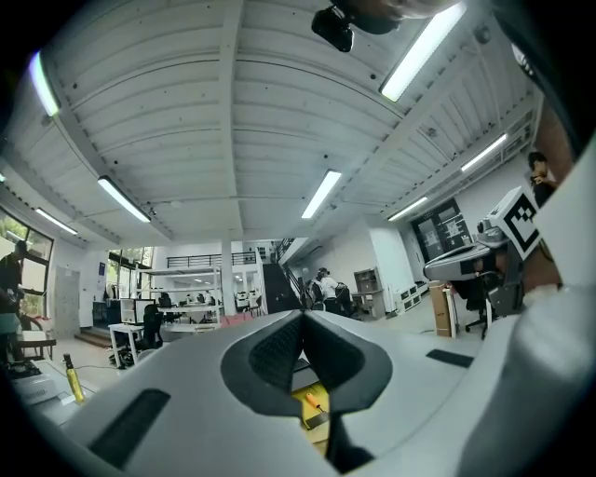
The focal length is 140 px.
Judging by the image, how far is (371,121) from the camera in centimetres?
134.8

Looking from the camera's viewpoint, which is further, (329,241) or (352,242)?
(329,241)

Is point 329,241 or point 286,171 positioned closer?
point 286,171

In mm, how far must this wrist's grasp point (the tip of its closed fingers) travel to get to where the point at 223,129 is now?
1666

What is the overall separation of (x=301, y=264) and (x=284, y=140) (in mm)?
6061

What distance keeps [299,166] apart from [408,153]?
190.4 cm

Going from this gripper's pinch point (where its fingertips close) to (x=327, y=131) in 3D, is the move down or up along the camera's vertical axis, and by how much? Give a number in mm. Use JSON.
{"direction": "up", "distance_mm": 1394}

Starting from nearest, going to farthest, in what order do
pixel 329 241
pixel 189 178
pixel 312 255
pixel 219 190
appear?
pixel 189 178 < pixel 219 190 < pixel 329 241 < pixel 312 255

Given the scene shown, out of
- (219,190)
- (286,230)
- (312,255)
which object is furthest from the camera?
(312,255)

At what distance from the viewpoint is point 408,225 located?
182.97 inches

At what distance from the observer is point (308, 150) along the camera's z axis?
1724 mm

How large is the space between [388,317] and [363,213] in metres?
2.896

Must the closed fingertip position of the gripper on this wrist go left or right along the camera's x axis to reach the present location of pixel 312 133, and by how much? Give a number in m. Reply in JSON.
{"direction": "right", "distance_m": 0.128}

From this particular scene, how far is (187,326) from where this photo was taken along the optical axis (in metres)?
2.260

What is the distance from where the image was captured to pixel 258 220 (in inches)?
130.79

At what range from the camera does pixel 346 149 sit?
1.769 m

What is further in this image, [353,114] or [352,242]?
[352,242]

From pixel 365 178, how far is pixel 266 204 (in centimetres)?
191.6

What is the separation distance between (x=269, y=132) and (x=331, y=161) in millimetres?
999

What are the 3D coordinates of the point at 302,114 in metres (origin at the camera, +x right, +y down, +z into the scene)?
(0.010, -1.369, 1.232)

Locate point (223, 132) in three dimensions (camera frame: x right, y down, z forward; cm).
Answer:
(-77.5, -106.6, 109.5)

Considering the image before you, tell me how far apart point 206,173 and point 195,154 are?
0.365 metres

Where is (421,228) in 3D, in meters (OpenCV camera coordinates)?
(4.520, -0.434, 4.379)

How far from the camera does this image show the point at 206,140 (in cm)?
125.6

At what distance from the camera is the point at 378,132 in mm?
1506

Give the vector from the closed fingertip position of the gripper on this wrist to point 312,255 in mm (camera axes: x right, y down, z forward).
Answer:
(494, 648, 6190)

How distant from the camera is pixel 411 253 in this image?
4.391 meters
